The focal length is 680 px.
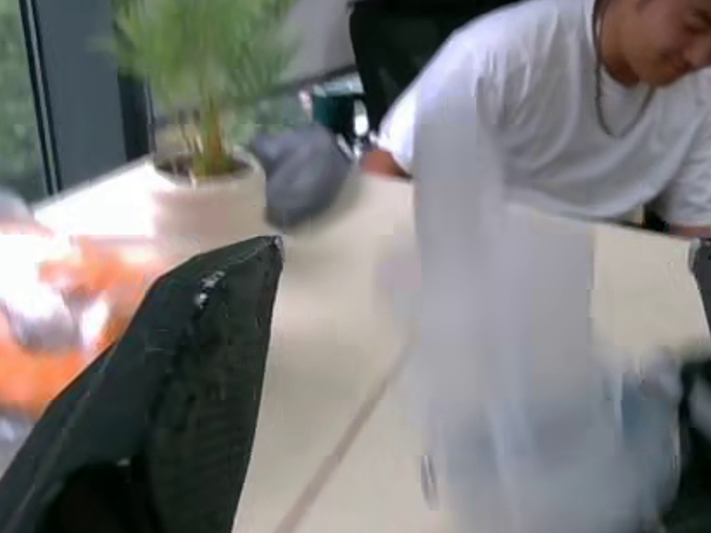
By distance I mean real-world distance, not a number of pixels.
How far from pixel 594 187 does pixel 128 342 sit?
1.07 meters

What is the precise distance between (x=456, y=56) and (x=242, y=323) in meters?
0.93

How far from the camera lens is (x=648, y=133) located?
1.02 meters

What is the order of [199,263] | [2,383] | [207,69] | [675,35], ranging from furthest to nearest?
[675,35], [207,69], [2,383], [199,263]

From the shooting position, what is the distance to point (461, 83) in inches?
37.13

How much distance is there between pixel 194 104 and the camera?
488 mm

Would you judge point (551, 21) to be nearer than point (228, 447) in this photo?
No

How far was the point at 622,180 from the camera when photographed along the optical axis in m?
1.05

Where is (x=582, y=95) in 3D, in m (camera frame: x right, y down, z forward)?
(0.336, -0.254, 0.971)

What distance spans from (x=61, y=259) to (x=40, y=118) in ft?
2.47

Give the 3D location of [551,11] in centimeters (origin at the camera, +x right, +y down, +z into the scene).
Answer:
(28.7, -37.6, 95.4)

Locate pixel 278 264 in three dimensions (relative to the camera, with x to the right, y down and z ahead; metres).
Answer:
(-0.012, 0.000, 0.107)

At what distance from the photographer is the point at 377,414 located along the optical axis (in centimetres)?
41.5

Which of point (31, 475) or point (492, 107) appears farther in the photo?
point (492, 107)

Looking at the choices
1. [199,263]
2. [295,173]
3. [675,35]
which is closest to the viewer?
[199,263]

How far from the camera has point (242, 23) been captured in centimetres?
46.0

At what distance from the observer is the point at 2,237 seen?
15.66 inches

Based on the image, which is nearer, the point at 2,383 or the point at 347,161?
the point at 2,383

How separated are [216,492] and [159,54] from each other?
42.4cm

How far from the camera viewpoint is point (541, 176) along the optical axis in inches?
40.57

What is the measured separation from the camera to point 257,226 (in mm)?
547

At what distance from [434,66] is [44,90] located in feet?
1.87
